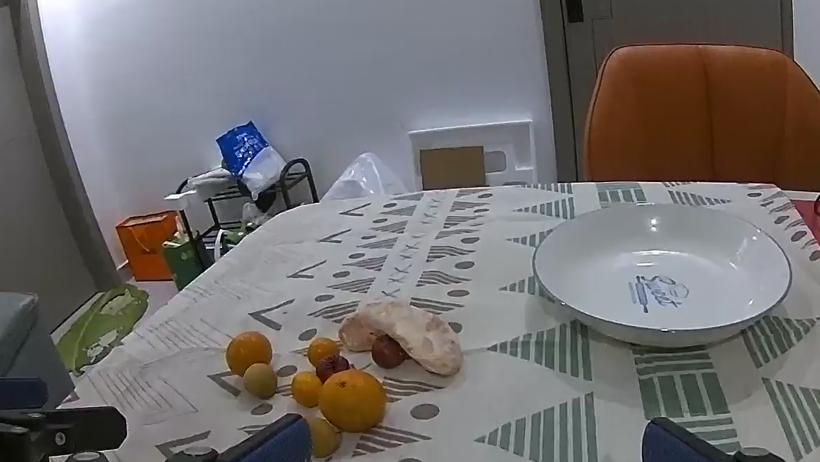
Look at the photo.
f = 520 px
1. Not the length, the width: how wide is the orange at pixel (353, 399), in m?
0.043 meters.
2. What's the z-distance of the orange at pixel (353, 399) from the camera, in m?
0.310 meters.
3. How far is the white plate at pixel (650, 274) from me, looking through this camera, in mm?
426 millimeters.
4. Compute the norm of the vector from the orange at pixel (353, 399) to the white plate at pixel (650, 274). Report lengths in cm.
26.6 centimeters.
